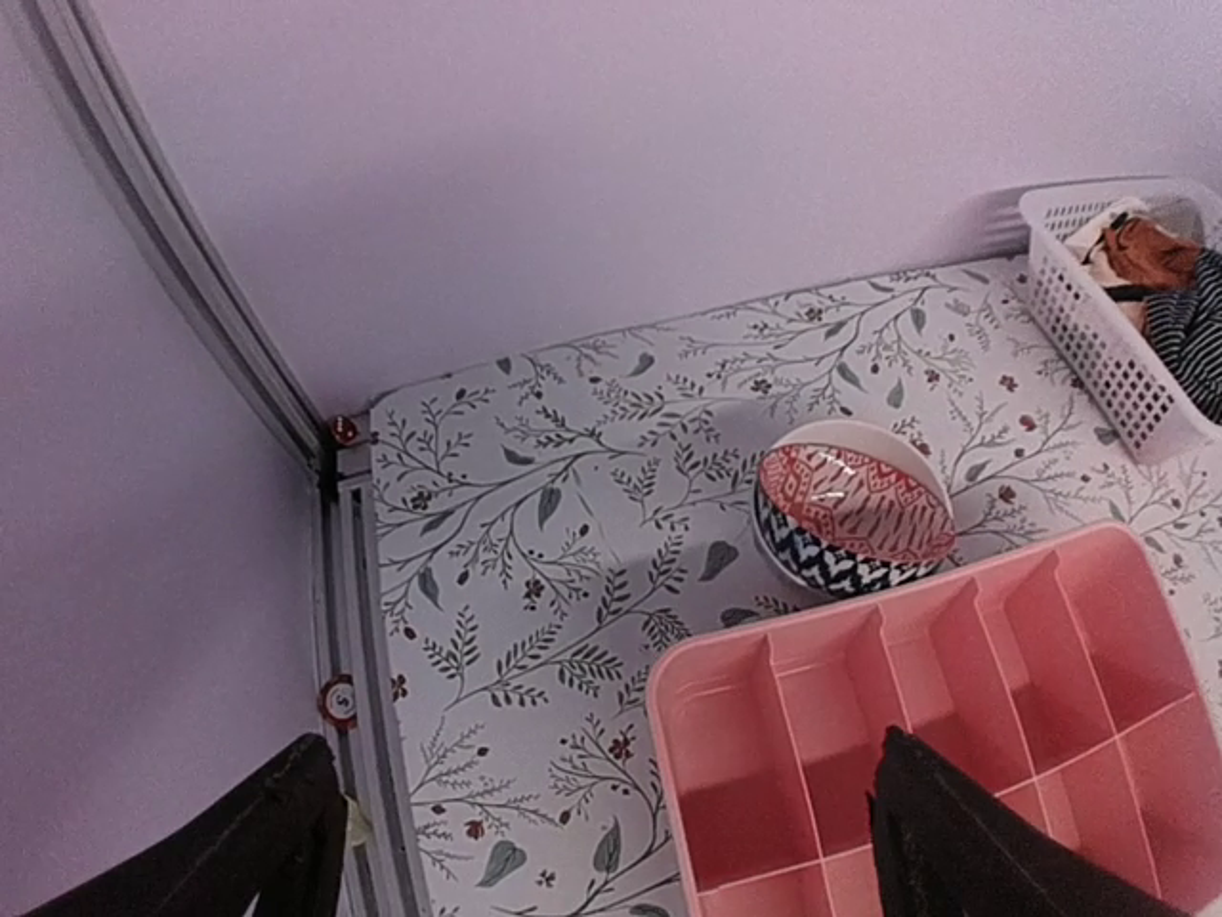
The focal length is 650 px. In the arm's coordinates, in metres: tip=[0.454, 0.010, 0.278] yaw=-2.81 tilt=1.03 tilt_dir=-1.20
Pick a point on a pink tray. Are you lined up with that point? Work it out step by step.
Pink tray: at (749, 765)
Going straight down, the gripper lands at: (642, 817)
Gap right in the picture ~ 0.061 m
Gap up in the picture ~ 0.027 m
Picture right, in the arm's axes = (cos(yaw), sin(yaw)) = (cos(-2.81), sin(-2.81)) = (-0.946, -0.326)
Picture up, in the arm's axes = (-sin(yaw), cos(yaw)) = (0.326, -0.946)
Move = gap right * picture right + gap up * picture up = 0.061 * (-0.946, -0.326) + 0.027 * (0.326, -0.946) = (-0.049, -0.045) m
Goal = tip + move = (0.454, 0.010) + (-0.049, -0.045) = (0.405, -0.035) m
Length of the move = sqrt((-0.049)**2 + (-0.045)**2) = 0.067 m
Lined up (within 0.02 m)? 0.067 >= 0.02, so no
